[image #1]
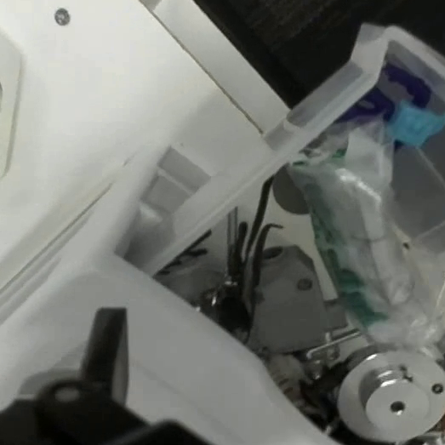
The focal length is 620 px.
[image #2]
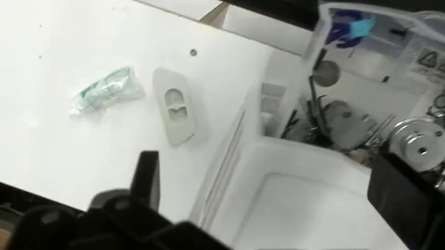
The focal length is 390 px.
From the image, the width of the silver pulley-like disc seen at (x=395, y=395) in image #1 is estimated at 0.04 metres.
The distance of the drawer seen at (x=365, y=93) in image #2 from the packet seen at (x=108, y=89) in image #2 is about 0.28 metres.
